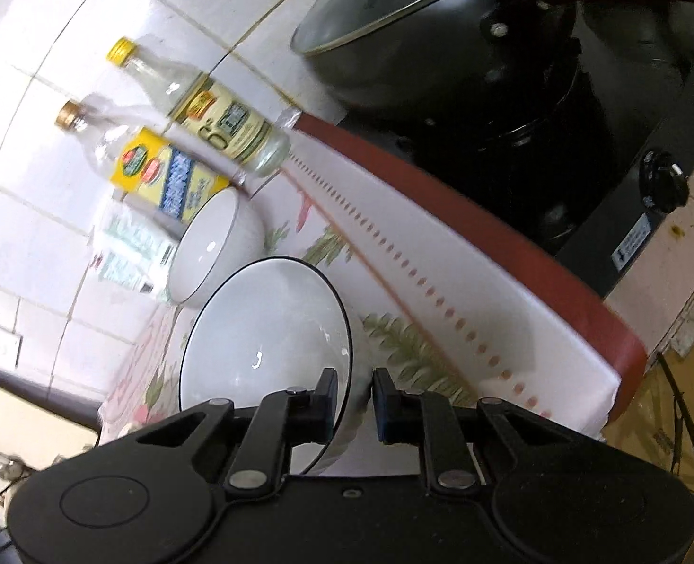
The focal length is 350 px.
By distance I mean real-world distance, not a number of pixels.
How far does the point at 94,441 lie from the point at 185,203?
0.525 metres

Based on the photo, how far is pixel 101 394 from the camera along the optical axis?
54.2cm

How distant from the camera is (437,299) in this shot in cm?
19.9

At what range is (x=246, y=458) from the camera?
0.203 ft

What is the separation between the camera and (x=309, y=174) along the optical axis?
349 mm

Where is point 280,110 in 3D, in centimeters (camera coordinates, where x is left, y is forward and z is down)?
(8.8, 42.6, -22.9)

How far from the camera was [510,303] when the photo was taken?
16.9 cm

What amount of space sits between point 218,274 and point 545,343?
23.6 cm

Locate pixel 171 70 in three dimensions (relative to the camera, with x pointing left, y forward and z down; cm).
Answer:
(19.0, 29.6, -23.2)

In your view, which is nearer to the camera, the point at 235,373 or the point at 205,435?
the point at 205,435

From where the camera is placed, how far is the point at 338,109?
1.484 feet

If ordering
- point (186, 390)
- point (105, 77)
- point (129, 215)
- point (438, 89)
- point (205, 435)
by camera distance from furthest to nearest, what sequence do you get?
point (129, 215) → point (105, 77) → point (438, 89) → point (186, 390) → point (205, 435)

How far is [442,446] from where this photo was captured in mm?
67

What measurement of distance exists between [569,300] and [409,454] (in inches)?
4.49

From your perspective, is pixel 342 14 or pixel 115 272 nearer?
pixel 342 14

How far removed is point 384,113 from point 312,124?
0.149 m

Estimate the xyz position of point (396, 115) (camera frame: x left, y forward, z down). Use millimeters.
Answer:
(-40, 263, -136)

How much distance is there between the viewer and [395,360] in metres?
0.200

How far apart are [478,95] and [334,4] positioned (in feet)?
0.590

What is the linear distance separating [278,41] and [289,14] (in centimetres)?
4.0

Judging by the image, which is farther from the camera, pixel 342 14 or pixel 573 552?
pixel 342 14

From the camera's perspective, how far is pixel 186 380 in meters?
0.173

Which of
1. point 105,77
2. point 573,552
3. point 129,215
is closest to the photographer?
point 573,552
